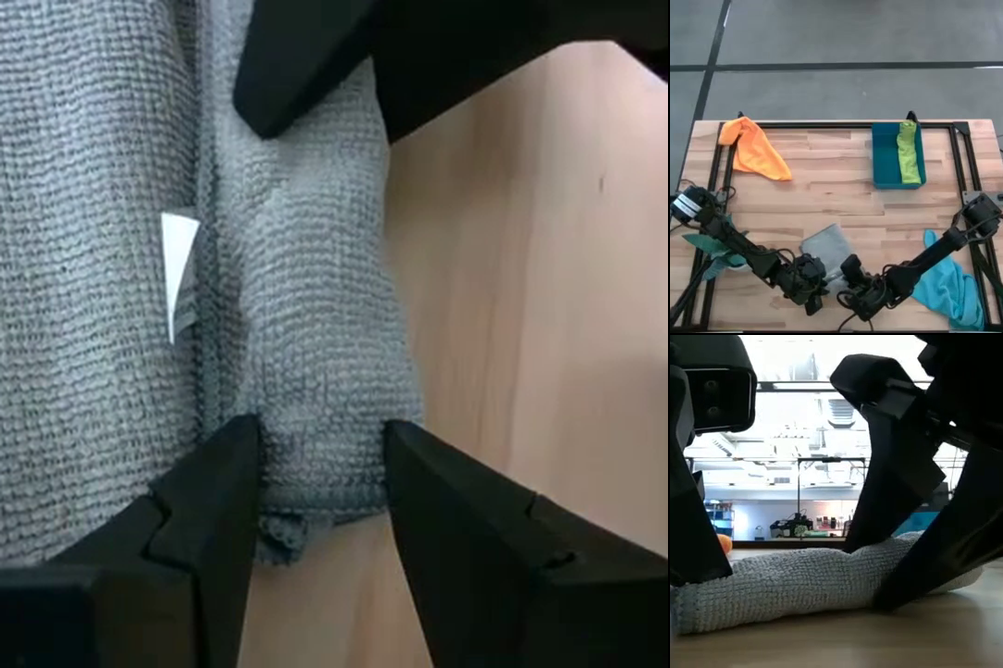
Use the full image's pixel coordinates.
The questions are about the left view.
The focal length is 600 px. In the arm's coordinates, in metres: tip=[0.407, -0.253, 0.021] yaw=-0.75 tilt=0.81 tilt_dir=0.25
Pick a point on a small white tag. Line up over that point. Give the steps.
Small white tag: pixel (179, 269)
Where the gripper would land: (322, 444)
Gap right in the picture ≈ -0.030 m
Gap up in the picture ≈ 0.027 m
Picture right, in the arm's axes = (cos(yaw), sin(yaw)) = (cos(-0.75), sin(-0.75)) = (0.732, -0.682)
Picture up, in the arm's axes = (-sin(yaw), cos(yaw)) = (0.682, 0.732)
Move = gap right × picture right + gap up × picture up = -0.030 × (0.732, -0.682) + 0.027 × (0.682, 0.732) = (-0.004, 0.040) m
New position = tip + move = (0.407, -0.253) + (-0.004, 0.040) = (0.403, -0.213) m
Length of the move = √((-0.004)² + 0.040²) = 0.040 m
Lined up already (within 0.02 m)? 0.040 ≥ 0.02, so no
